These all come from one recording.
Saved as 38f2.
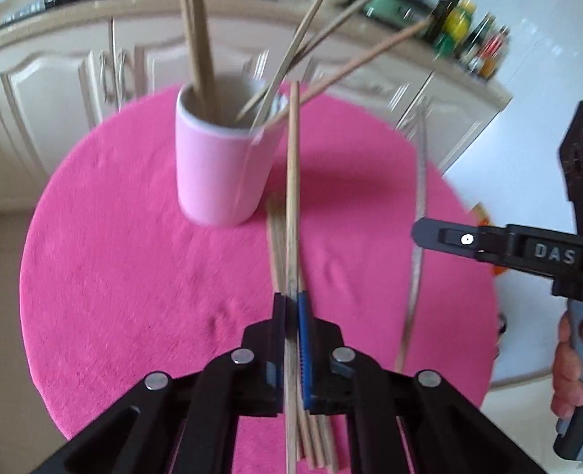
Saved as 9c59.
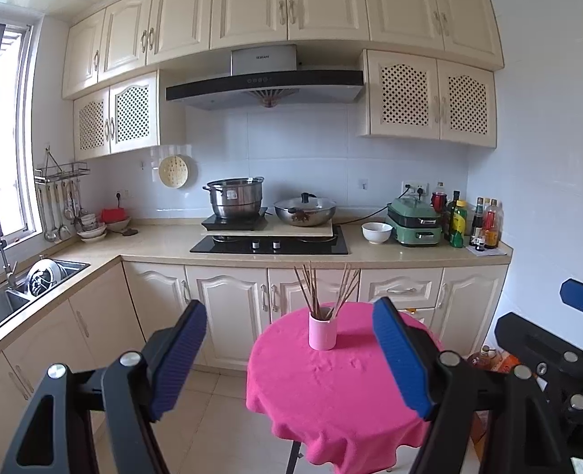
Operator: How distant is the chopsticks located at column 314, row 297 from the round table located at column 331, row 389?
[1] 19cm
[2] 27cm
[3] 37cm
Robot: [2] 27cm
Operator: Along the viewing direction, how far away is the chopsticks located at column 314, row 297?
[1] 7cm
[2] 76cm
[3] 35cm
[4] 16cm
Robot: [2] 76cm
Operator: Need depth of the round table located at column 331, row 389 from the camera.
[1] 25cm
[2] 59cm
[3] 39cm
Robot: [2] 59cm
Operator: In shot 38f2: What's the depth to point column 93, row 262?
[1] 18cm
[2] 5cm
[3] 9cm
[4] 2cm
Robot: [1] 18cm
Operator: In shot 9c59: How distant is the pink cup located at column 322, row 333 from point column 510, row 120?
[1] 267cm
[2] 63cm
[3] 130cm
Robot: [3] 130cm
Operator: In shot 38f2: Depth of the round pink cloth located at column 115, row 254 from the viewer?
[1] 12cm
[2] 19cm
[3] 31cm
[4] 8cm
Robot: [2] 19cm
